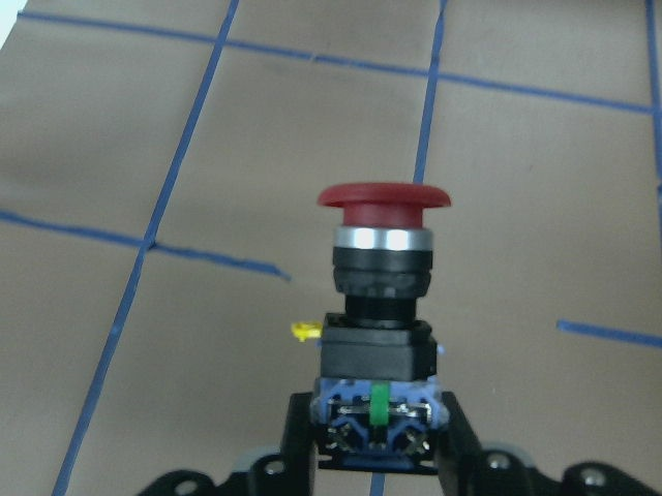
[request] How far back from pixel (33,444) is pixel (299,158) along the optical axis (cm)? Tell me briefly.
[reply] Relative to the camera, pixel (299,158) is deeper than pixel (33,444) by 10.5cm.
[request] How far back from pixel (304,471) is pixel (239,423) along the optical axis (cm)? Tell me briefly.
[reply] Relative to the camera, pixel (239,423) is deeper than pixel (304,471) by 27.3cm.
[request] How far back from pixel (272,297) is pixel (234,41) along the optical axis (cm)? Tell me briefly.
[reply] Relative to the camera, pixel (234,41) is deeper than pixel (272,297) by 11.2cm.
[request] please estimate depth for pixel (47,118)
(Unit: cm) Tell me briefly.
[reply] The estimated depth of pixel (47,118) from the camera is 49.6cm.
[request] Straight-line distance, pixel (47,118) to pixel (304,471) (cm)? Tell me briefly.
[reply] The segment joining pixel (47,118) and pixel (304,471) has a length of 51.7cm.
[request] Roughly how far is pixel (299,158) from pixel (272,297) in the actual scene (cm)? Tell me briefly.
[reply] Between pixel (299,158) and pixel (272,297), the distance is 14.6cm.
